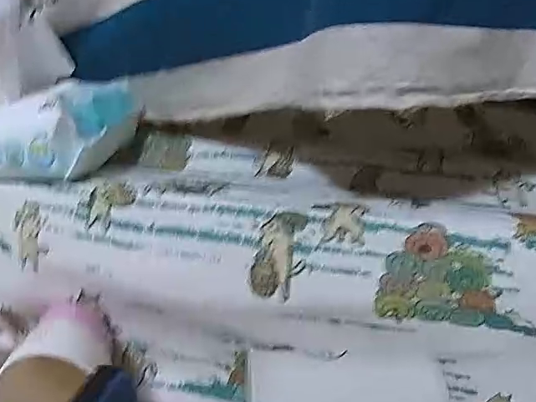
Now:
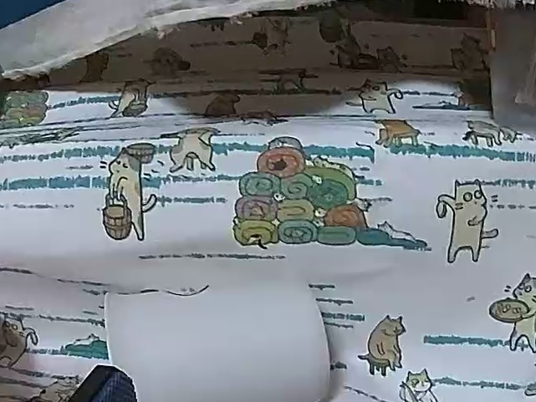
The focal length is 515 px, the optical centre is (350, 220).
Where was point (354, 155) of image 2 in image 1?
[493, 247]
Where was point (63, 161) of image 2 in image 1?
[214, 216]
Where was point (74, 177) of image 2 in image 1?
[224, 233]
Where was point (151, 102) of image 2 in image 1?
[296, 166]
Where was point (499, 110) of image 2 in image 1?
out of view
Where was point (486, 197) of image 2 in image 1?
out of view
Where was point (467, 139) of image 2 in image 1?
out of view
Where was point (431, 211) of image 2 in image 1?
out of view
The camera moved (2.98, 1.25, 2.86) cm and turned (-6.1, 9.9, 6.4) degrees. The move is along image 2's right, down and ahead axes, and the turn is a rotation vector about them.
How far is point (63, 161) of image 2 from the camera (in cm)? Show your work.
Match in image 1: (214, 216)
Lens distortion: too large to triangulate
Estimated depth ≈ 27.4 cm
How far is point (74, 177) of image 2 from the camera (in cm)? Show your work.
Match in image 1: (224, 233)
Lens distortion: too large to triangulate
Estimated depth ≈ 27.4 cm
